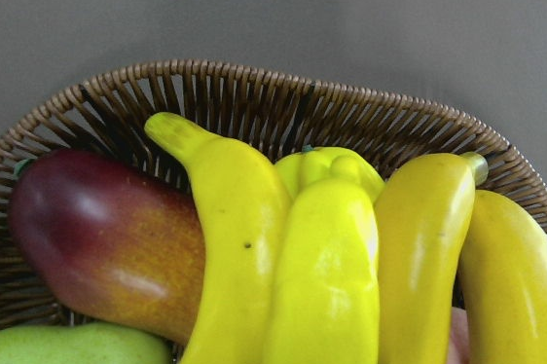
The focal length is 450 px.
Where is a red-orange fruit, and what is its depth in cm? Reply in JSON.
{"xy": [102, 238], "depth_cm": 17.5}
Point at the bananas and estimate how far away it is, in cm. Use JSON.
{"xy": [326, 277], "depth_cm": 13.3}
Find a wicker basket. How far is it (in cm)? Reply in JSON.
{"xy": [258, 103], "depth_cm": 21.8}
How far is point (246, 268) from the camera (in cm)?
15.2
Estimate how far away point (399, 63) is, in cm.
26.1
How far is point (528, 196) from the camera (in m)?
0.231
